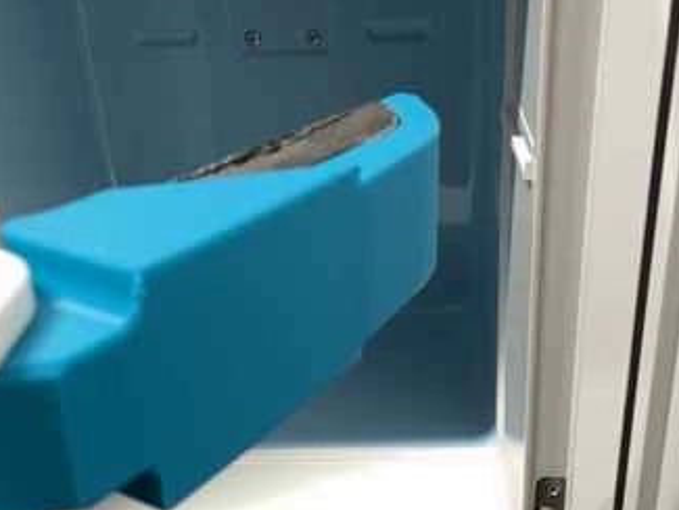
Measured from the camera, pixel 333,101 sits behind pixel 609,113 by 22.9cm.
Ranking pixel 145,161 and pixel 563,337 by depth, the farther comes out as pixel 145,161.
Of pixel 523,264 and pixel 677,90, the one sitting further away is pixel 523,264.
